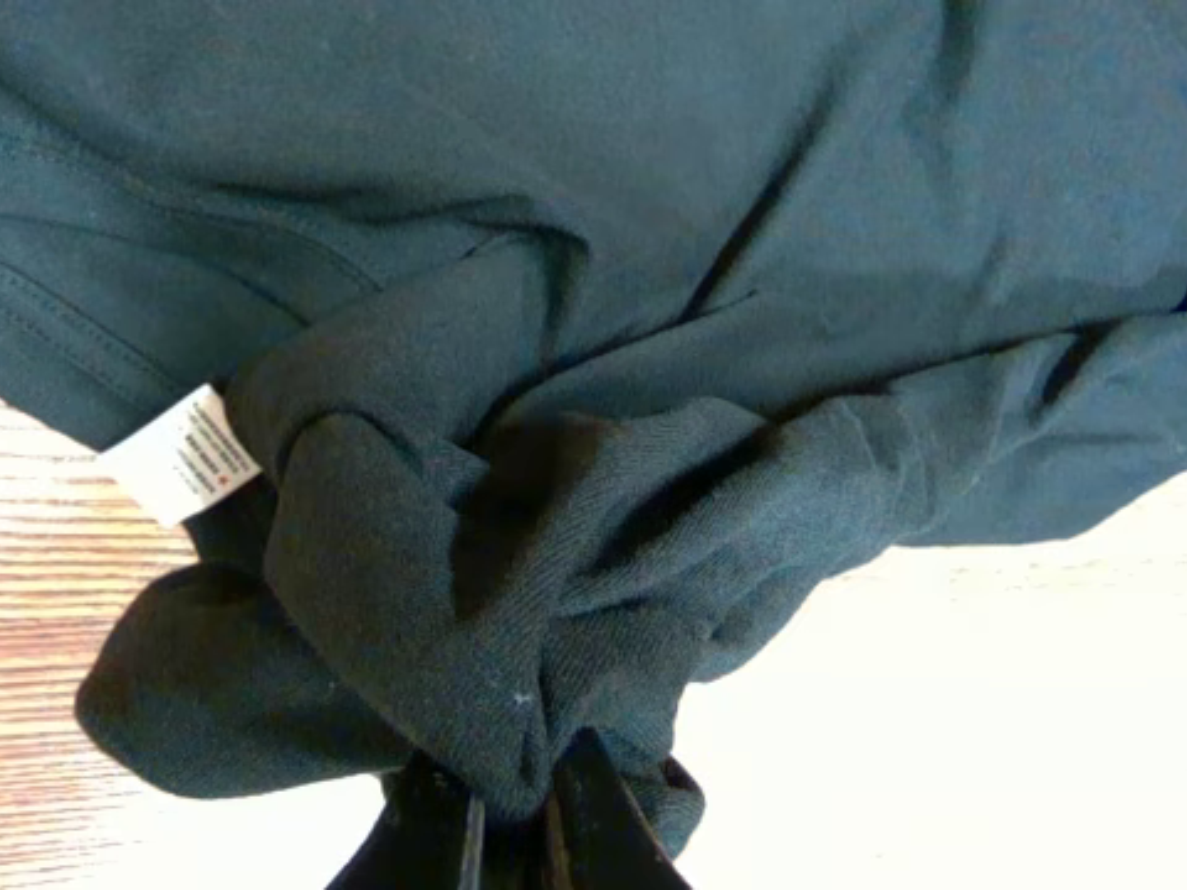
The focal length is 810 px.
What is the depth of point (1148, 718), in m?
0.32
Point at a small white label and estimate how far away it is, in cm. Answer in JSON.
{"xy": [181, 461], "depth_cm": 19.6}
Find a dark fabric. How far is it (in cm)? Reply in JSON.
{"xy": [681, 297], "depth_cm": 22.5}
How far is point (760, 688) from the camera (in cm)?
27.1
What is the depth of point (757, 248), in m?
0.22
